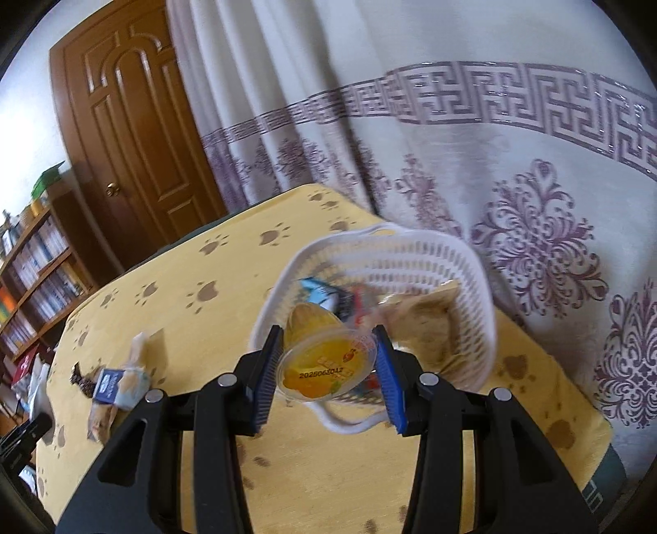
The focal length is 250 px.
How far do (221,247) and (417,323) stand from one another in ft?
1.252

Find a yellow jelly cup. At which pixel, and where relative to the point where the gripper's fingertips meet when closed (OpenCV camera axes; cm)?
(324, 357), offset (-0.2, -0.1, -3.3)

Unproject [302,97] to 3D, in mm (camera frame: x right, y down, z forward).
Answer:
(-48, -341, 416)

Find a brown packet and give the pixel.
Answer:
(98,422)

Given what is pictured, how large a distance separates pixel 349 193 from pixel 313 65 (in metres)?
0.235

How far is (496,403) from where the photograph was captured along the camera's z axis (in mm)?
57

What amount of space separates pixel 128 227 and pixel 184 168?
0.456 meters

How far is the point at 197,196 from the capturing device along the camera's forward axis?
3.779 ft

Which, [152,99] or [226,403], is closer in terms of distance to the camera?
[226,403]

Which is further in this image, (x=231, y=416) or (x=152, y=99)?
(x=152, y=99)

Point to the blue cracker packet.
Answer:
[119,380]

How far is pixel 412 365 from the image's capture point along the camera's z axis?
85 mm

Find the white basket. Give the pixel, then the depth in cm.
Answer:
[472,287], 17.5 cm

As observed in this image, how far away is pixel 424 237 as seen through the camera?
218 mm

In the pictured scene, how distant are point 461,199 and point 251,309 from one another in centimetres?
25.8

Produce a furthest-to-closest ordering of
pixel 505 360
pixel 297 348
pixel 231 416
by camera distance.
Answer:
1. pixel 505 360
2. pixel 297 348
3. pixel 231 416

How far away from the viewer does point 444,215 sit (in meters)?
0.215

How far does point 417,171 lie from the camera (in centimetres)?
22.2

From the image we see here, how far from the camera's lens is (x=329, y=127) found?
1.077ft

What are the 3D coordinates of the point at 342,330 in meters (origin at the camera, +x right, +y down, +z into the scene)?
(0.006, 0.024, 0.095)

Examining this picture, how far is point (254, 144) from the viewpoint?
0.679 m
